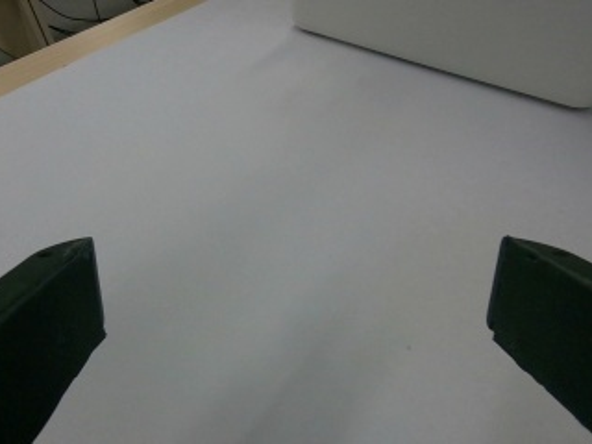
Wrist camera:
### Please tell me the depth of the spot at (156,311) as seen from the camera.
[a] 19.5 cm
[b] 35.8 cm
a

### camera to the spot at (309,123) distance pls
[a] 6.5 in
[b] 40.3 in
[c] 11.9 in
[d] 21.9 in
c

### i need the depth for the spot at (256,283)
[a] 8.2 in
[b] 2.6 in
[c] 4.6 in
a

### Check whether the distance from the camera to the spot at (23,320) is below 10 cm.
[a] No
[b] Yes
b

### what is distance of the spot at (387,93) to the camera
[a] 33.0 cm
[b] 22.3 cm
a

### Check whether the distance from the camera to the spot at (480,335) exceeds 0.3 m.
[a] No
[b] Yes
a

